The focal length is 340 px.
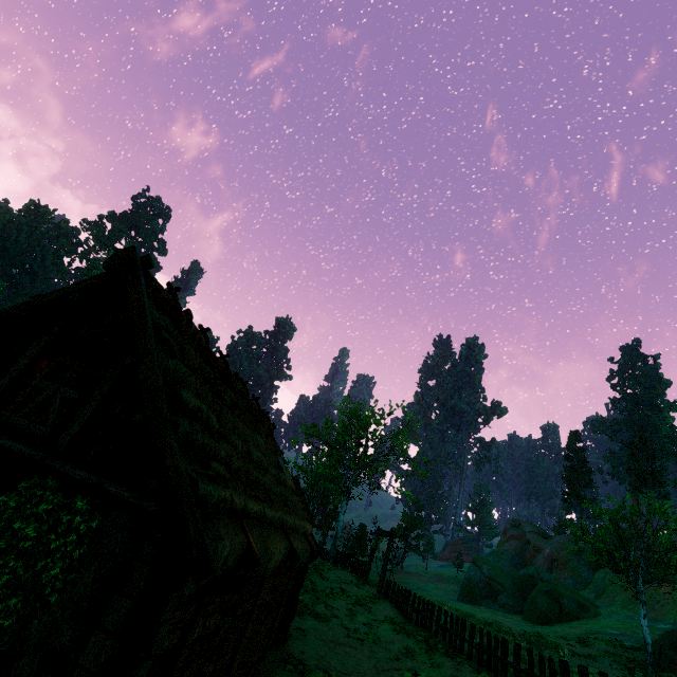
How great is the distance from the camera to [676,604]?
30.6 meters

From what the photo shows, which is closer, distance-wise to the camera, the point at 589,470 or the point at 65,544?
the point at 65,544

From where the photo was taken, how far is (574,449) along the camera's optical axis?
55.5 meters

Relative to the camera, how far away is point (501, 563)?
4672 centimetres

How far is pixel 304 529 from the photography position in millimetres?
13289

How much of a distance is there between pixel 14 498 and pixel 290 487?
10.8 meters

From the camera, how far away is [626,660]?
2177cm

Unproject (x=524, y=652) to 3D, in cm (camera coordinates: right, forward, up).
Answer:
(1000, 1823, -1690)

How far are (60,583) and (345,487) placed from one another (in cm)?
3063

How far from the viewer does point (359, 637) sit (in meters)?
15.3

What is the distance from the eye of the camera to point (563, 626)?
3031 cm

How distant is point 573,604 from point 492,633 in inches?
758

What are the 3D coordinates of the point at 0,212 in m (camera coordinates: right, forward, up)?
(-74.70, 74.81, 27.94)

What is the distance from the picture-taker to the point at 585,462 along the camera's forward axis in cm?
5388

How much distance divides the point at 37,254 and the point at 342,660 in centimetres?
8712

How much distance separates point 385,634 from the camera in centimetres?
1564

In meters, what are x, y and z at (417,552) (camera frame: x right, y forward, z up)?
(12.70, 54.53, -34.51)

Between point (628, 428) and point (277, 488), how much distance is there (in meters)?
79.7

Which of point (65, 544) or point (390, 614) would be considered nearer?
point (65, 544)

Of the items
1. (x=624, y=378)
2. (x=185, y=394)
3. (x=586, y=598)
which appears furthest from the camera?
(x=624, y=378)

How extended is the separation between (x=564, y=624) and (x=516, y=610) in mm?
5041

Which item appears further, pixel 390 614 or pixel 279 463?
pixel 390 614

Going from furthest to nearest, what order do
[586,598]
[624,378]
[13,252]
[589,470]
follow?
[624,378] → [13,252] → [589,470] → [586,598]
